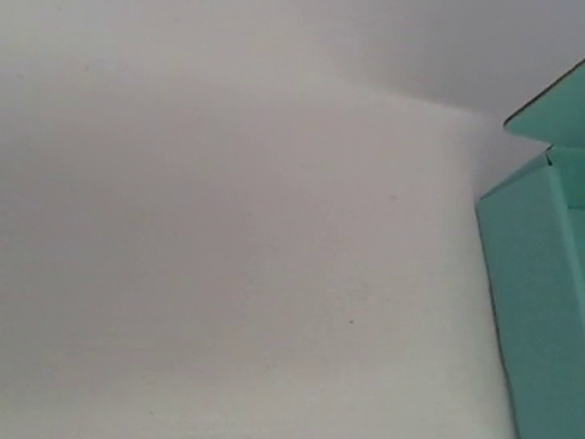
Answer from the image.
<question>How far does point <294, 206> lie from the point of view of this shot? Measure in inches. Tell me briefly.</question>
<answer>Depth: 8.6 inches.</answer>
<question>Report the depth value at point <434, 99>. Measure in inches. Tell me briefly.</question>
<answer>Looks like 10.0 inches.</answer>
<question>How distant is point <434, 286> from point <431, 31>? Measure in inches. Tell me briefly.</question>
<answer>Straight line: 4.3 inches.</answer>
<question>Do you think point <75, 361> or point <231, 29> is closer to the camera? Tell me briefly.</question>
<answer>It looks like point <75, 361> is nearer.</answer>
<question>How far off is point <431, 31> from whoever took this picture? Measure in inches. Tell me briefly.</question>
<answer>Estimated at 10.4 inches.</answer>
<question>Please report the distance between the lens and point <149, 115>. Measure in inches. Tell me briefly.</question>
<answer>Somewhere near 8.2 inches.</answer>
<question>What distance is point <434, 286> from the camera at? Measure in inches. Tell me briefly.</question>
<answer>It's roughly 9.0 inches from the lens.</answer>
